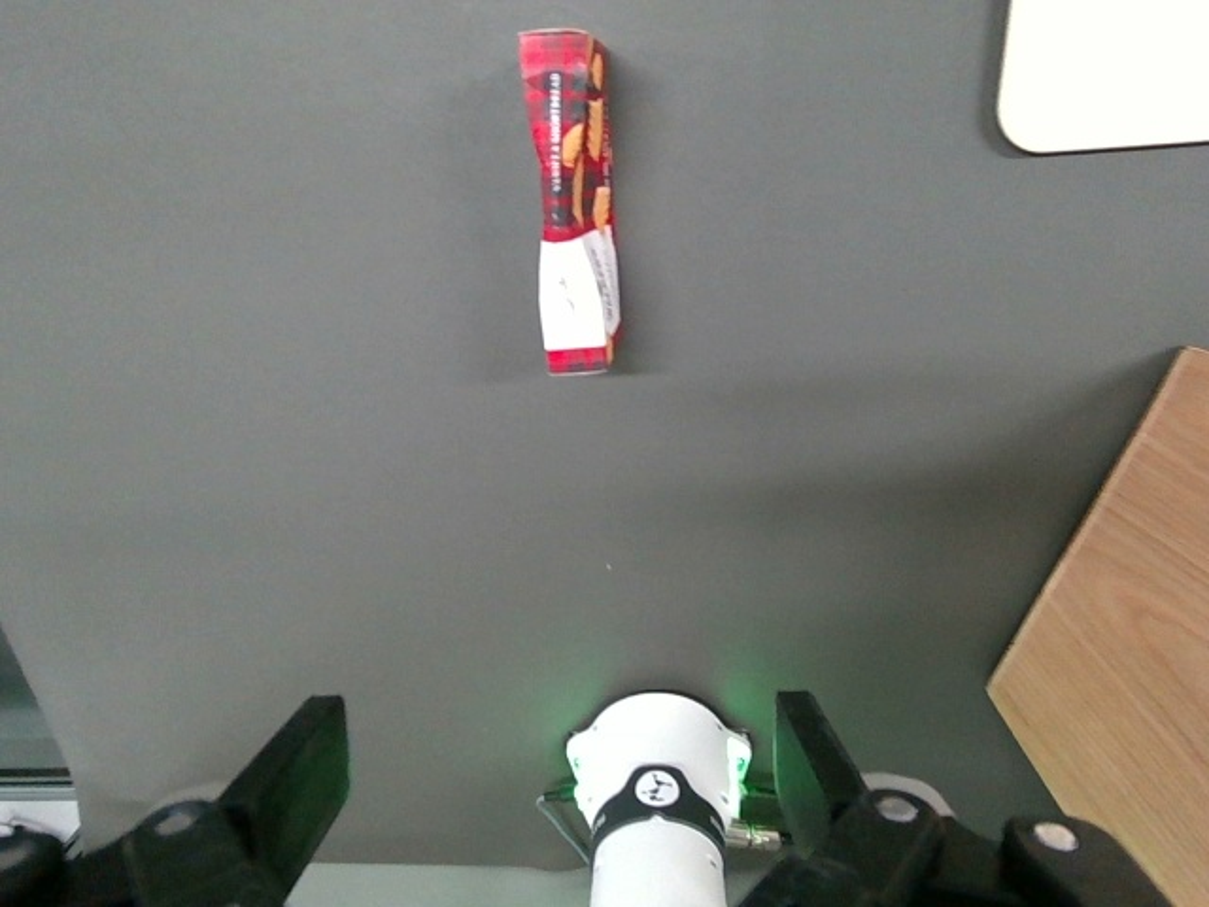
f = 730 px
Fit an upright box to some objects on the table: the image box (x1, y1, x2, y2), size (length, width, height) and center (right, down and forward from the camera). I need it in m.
red snack box: [519, 30, 620, 374], [0.212, 0.053, 0.098], [-0.019, -0.173, 0.520] m

